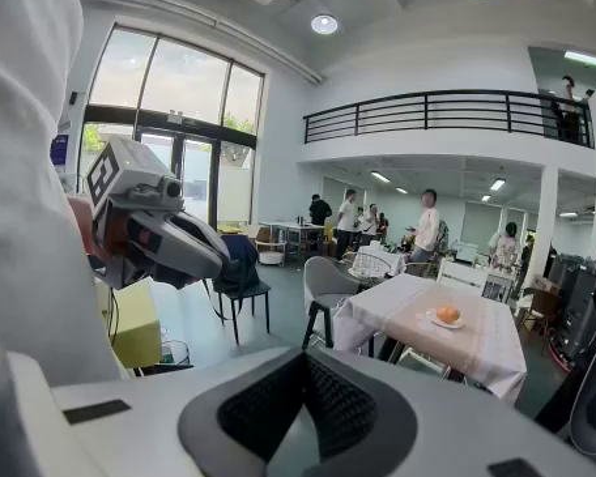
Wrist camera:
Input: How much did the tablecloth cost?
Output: I can't tell the tablecloth's price from a photo.
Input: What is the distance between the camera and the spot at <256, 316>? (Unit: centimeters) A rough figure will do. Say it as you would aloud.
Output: one hundred ninety-seven centimetres
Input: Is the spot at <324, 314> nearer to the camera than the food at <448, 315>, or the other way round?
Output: the food at <448, 315>
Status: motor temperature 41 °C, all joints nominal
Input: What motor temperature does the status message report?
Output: 41 °C
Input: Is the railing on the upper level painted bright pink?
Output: No, it's black.
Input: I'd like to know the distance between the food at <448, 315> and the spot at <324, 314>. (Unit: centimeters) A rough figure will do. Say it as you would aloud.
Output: sixty-two centimetres
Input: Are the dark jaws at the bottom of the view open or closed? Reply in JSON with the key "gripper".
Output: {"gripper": "open"}
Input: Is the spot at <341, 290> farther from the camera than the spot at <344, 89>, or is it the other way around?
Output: the spot at <344, 89>
